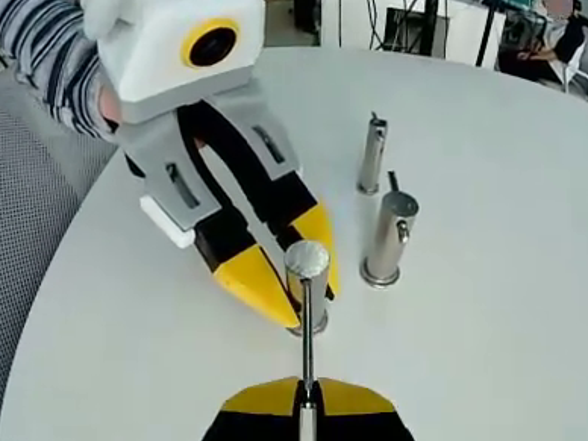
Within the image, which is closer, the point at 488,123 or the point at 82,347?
the point at 82,347

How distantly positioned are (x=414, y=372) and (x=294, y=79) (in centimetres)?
38.0

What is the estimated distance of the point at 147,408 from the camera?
144 millimetres

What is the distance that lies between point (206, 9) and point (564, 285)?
29.7 centimetres

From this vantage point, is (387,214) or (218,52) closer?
(218,52)

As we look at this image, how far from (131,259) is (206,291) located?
69 millimetres

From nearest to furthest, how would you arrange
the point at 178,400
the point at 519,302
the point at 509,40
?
the point at 178,400 → the point at 519,302 → the point at 509,40

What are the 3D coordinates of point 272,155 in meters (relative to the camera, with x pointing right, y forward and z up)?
(-0.012, 0.168, 0.035)

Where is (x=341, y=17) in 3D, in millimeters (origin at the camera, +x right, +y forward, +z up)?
(301, 1718, 1285)

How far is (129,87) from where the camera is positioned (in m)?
0.115

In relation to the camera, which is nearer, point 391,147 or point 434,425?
point 434,425

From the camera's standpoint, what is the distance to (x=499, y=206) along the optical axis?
0.244 metres

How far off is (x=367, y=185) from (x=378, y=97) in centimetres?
18.3

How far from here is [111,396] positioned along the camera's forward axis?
5.73 inches

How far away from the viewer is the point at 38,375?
147mm

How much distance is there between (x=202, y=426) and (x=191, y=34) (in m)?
0.185

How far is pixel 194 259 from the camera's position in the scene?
21.3 cm

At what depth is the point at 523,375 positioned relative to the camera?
147 millimetres

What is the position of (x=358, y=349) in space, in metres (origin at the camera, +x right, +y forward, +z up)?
(0.037, 0.169, -0.073)

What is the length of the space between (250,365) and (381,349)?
7.5 centimetres

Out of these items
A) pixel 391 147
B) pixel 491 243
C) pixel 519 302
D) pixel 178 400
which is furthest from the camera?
pixel 391 147

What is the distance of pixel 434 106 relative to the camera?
36.4cm

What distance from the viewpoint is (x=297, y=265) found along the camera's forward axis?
0.132 metres
